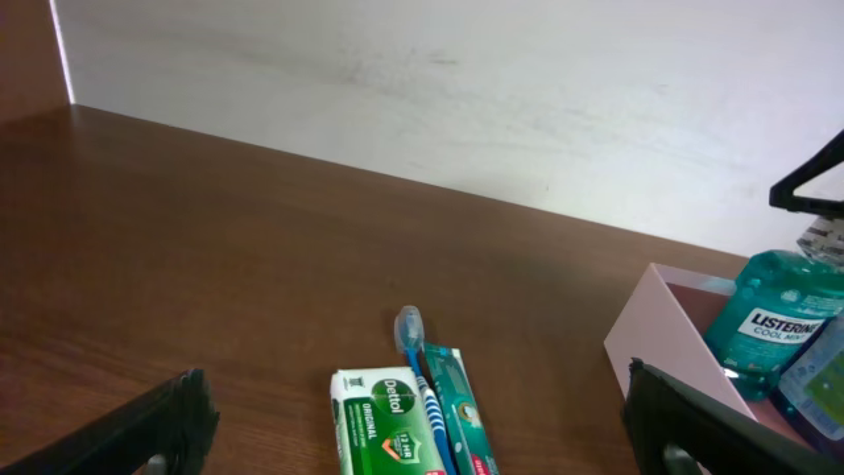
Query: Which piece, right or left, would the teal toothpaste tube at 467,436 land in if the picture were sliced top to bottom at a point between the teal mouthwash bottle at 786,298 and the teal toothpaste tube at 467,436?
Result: left
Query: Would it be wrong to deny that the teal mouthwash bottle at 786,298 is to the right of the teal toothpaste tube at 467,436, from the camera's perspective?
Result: yes
